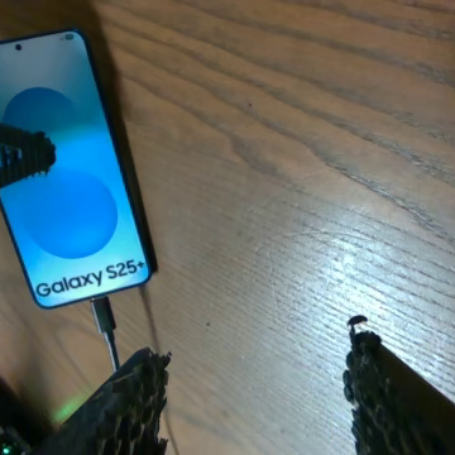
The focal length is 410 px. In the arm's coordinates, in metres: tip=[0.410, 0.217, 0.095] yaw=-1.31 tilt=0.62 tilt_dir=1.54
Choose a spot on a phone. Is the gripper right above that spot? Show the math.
Phone: pixel (25, 80)
Going straight down, the gripper lands at: (377, 256)
Error right in the picture ≈ -0.182 m
Error up in the picture ≈ 0.077 m
Picture right, in the arm's axes = (cos(yaw), sin(yaw)) = (cos(-1.31), sin(-1.31)) = (0.258, -0.966)
Picture up, in the arm's axes = (-sin(yaw), cos(yaw)) = (0.966, 0.258)
Move = error right × picture right + error up × picture up = -0.182 × (0.258, -0.966) + 0.077 × (0.966, 0.258) = (0.027, 0.196) m
Goal = tip + move = (0.410, 0.217) + (0.027, 0.196) = (0.437, 0.413) m
Distance to move = √(0.027² + 0.196²) = 0.198 m
Lined up (within 0.02 m)? 0.198 ≥ 0.02, so no
